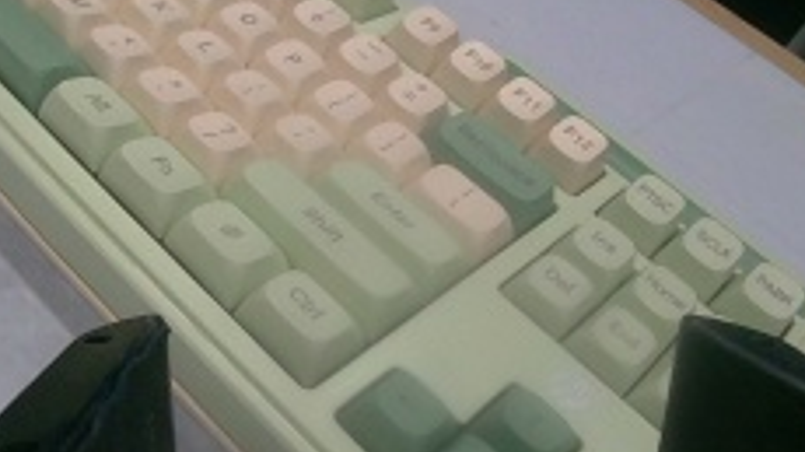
Image-space vertical direction needed to move the green space bar onto the keyboard at (306, 176): up or down? -> down
Is the green space bar located up or down from the Ctrl key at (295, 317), as seen in the picture? -> up
Where is the Ctrl key relative to the green space bar in the image, left or right? -> right
I'm trying to figure out the layout here. Is the green space bar on the left or the right of the keyboard at (306, 176) in the photo? -> left
